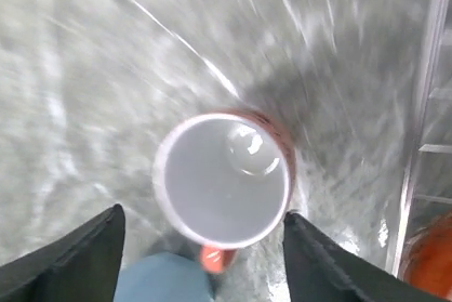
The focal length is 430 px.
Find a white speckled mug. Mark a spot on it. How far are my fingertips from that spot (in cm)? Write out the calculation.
Where the fingertips would meet: pixel (203, 219), depth ≈ 14.9 cm
White speckled mug: pixel (215, 212), depth ≈ 22.7 cm
Forward = object depth - fingertip depth = 22.7 - 14.9 = 7.8 cm
Right of the fingertips ≈ 0.4 cm
Down from the fingertips ≈ 0.5 cm
Total distance = √(forward² + right² + down²) = √(7.8² + 0.4² + 0.5²) = 7.8 cm
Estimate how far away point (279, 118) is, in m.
0.28
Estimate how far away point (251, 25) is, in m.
0.27
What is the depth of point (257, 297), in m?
0.32
